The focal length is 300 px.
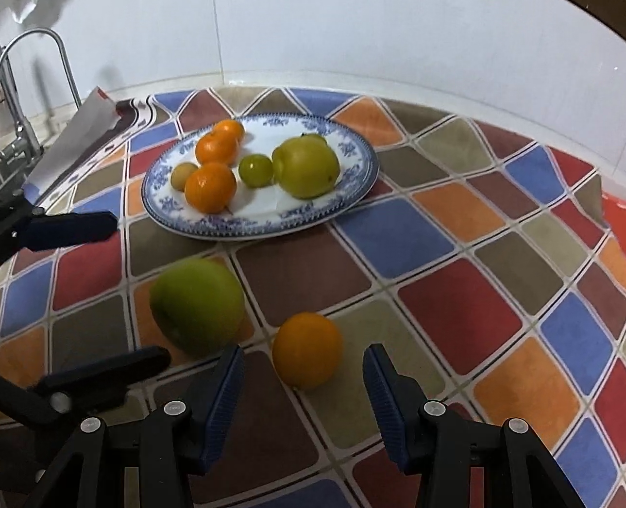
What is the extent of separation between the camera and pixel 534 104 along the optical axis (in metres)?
0.264

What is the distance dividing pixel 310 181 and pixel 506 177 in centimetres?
23.8

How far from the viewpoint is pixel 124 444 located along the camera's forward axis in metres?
0.057

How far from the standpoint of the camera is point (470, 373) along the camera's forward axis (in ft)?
0.470

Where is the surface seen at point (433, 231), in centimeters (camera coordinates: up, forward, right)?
(1.8, 22.0, 9.4)

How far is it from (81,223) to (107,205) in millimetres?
155

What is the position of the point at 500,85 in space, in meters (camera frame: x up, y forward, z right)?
(0.207, 0.268, 0.228)

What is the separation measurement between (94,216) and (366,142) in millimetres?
249

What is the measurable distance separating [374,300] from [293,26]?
0.331 m

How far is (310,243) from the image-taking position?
0.209 metres

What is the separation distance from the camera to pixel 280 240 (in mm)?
210

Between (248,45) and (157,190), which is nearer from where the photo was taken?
(157,190)

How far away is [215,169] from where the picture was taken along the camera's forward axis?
0.209 m

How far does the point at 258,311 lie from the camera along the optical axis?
0.172m

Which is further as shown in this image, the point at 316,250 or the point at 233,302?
the point at 316,250

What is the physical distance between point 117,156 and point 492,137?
18.39 inches

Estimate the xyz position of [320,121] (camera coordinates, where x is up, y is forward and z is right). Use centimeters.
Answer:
(15.4, 32.3, 0.9)

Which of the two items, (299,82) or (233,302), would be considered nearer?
(233,302)

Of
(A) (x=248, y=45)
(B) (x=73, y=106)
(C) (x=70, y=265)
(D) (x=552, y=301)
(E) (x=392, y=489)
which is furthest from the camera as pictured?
(B) (x=73, y=106)

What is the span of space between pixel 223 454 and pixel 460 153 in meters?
0.352

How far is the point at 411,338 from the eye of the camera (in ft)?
0.526

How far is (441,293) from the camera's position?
0.595 ft

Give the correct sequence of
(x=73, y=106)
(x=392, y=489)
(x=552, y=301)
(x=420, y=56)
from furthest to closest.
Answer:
(x=73, y=106), (x=420, y=56), (x=552, y=301), (x=392, y=489)
